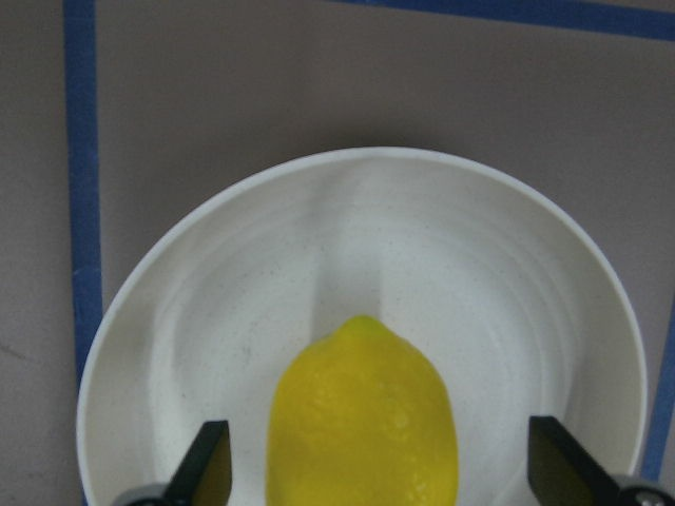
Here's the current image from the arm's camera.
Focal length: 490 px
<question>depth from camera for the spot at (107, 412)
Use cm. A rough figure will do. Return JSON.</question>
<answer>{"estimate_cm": 17}</answer>
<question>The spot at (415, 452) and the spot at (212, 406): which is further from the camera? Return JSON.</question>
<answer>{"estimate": "spot at (212, 406)"}</answer>
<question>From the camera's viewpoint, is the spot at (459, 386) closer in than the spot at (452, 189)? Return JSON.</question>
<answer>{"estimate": false}</answer>
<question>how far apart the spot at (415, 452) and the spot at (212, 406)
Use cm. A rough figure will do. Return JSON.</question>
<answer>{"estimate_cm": 8}</answer>
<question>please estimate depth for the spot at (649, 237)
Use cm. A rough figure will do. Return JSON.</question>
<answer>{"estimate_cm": 19}</answer>
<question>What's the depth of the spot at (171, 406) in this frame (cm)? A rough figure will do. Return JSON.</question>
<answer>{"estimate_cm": 18}</answer>
